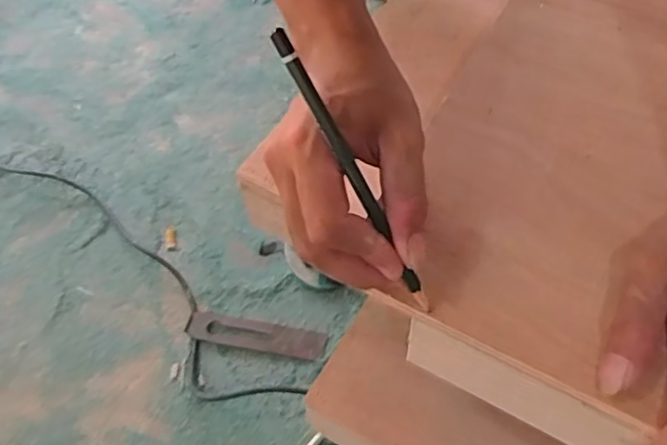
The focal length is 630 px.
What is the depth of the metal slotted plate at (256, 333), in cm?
80.1
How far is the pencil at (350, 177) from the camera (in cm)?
30.2
